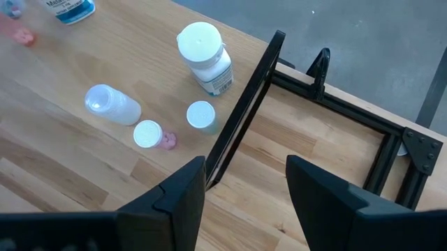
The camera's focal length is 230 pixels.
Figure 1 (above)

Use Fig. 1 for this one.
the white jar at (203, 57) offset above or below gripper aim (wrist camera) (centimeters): up 4.3
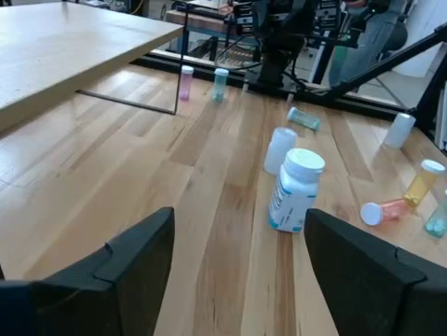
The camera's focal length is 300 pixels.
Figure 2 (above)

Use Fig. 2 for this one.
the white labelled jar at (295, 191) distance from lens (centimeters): 30.1
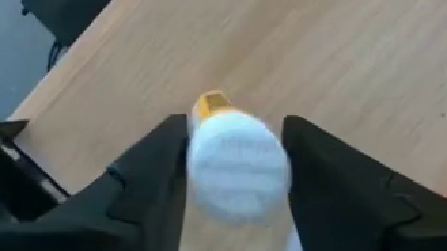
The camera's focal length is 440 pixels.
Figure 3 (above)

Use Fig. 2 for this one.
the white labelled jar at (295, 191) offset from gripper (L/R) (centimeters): right 6.6
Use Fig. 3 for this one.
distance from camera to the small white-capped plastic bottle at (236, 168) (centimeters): 8.7
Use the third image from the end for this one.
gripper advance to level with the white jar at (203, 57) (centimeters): 11.1
